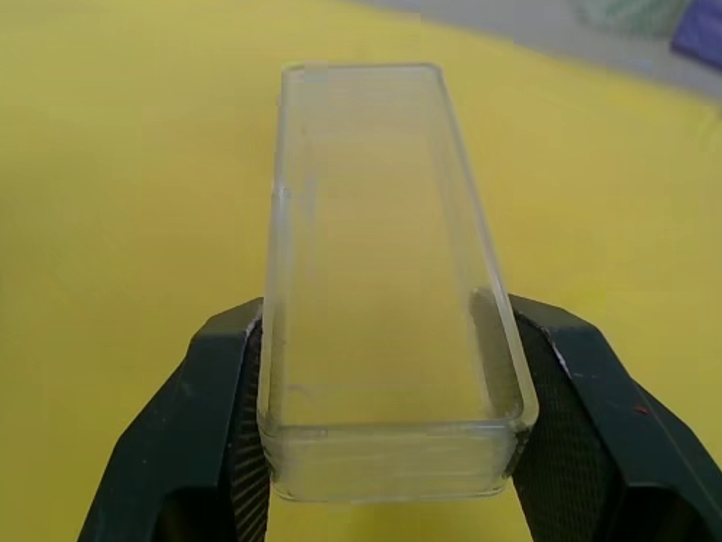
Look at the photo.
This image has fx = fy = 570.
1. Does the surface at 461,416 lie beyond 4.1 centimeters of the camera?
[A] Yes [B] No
A
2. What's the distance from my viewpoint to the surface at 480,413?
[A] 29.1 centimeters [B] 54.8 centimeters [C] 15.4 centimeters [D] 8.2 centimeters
D
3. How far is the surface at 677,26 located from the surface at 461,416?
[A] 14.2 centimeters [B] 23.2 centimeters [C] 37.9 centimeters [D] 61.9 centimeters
C
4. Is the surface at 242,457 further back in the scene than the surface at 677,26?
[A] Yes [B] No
B
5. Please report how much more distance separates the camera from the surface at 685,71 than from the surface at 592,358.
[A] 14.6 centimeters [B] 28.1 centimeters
B
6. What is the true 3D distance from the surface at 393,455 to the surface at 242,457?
2.0 centimeters
